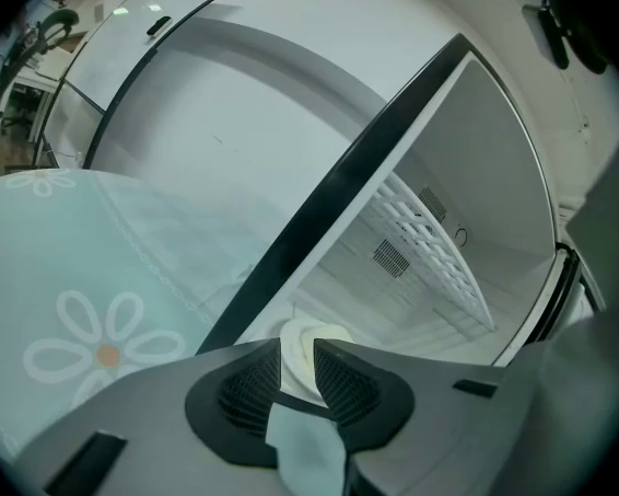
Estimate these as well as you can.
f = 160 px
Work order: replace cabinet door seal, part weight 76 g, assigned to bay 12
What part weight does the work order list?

The work order lists a part weight of 76 g.

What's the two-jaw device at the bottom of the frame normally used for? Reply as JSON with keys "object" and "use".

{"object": "gripper", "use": "grasping and holding items"}

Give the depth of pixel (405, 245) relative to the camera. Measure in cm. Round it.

31

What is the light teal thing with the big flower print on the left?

a tablecloth or similar covering

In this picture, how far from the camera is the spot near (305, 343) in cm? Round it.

18

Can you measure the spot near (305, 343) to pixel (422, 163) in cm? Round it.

39

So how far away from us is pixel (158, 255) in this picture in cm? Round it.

21

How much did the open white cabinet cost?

can't tell from the photo

